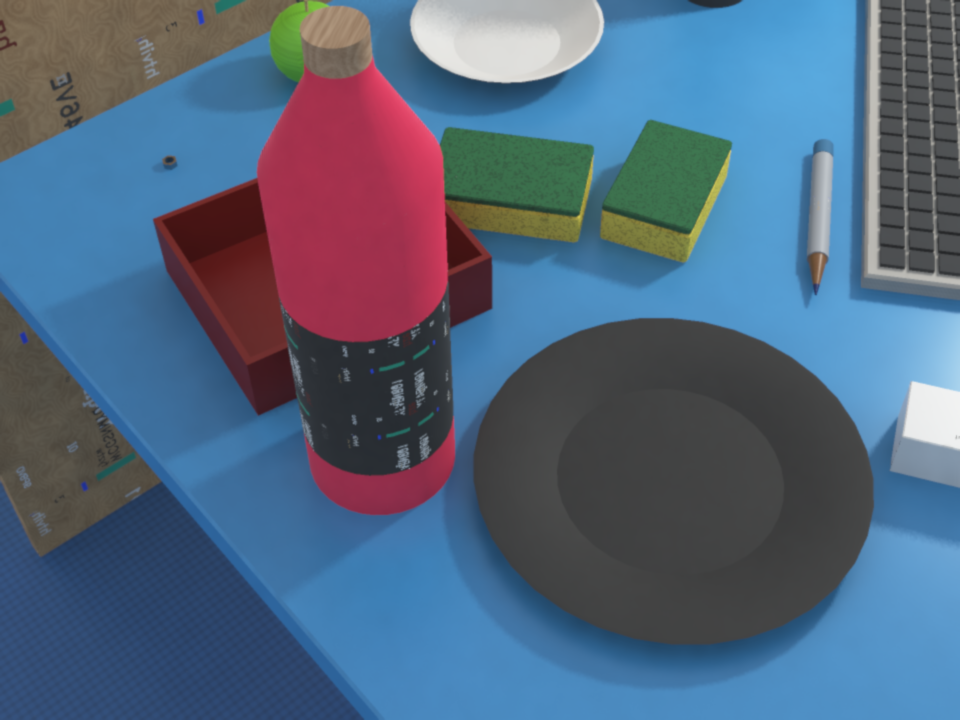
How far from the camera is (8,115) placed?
1228 millimetres

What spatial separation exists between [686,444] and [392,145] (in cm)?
30.3

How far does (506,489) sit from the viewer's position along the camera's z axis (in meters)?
0.793

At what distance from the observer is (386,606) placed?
29.87 inches

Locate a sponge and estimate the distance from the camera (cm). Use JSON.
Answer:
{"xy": [665, 190], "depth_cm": 92.2}

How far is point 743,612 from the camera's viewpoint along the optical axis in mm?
739

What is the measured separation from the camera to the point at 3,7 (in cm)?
116.0

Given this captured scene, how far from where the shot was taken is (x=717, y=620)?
736 millimetres

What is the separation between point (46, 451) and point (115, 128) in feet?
2.010

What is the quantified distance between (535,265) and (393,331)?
26.4 cm

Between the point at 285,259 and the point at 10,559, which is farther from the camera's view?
the point at 10,559

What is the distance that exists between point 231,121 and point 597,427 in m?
0.389

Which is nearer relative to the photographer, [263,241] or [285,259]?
[285,259]

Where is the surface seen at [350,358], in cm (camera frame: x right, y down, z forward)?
(-6.5, -0.1, 68.9)

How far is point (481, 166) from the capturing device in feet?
3.094

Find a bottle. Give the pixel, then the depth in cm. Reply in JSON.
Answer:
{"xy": [361, 273], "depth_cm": 64.1}

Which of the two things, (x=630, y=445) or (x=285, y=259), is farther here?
(x=630, y=445)

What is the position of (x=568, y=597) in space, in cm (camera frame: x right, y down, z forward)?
(4.8, 12.9, 74.5)

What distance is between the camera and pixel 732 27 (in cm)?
109.1
